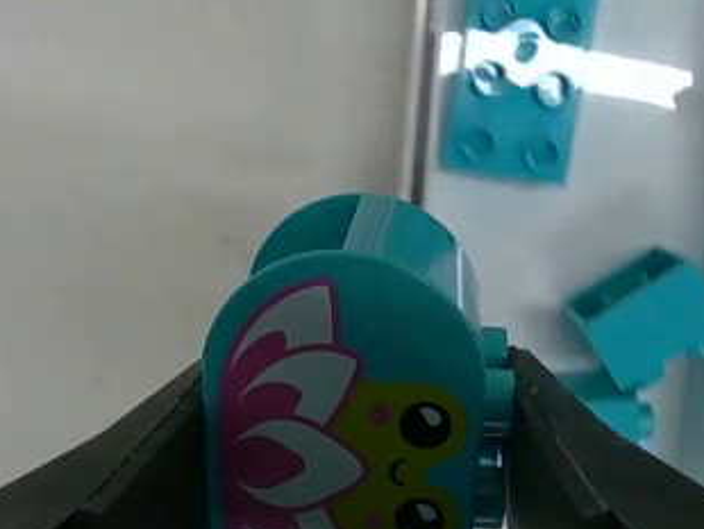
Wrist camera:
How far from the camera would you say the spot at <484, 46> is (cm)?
21.7

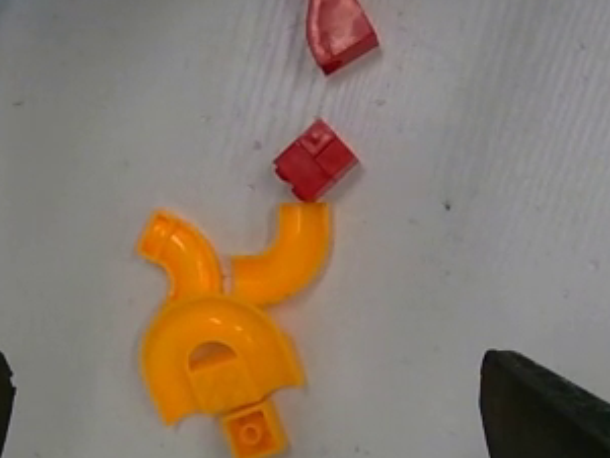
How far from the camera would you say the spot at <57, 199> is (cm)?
26.6

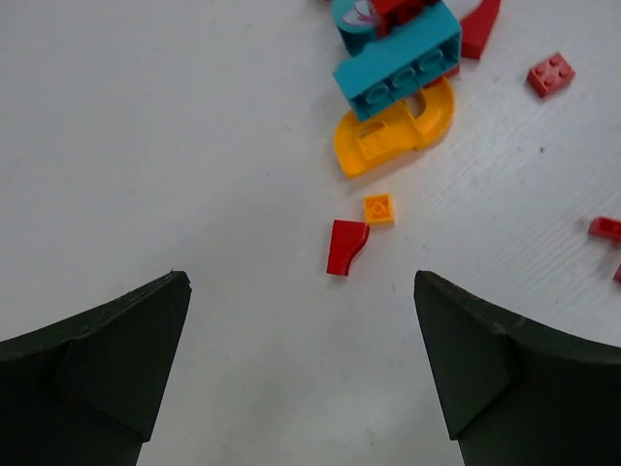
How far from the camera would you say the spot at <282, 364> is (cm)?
23.6

